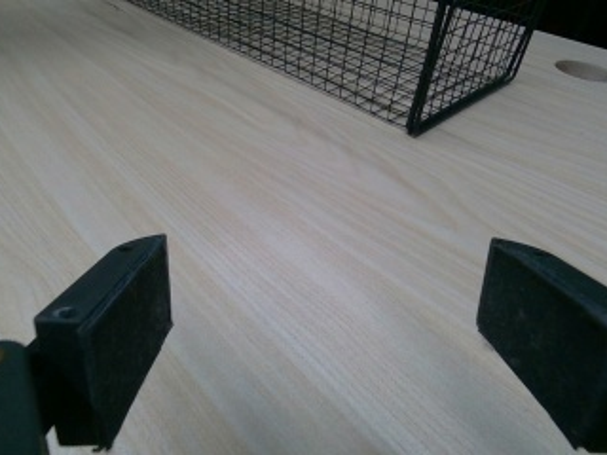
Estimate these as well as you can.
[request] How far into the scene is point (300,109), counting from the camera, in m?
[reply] 0.269 m
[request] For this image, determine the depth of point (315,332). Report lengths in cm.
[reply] 14.4 cm
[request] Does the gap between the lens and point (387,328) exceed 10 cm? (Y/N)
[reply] Y
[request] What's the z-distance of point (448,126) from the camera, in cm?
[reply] 26.8 cm
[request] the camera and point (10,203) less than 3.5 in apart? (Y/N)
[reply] N
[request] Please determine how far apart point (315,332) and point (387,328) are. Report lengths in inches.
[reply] 1.0 in
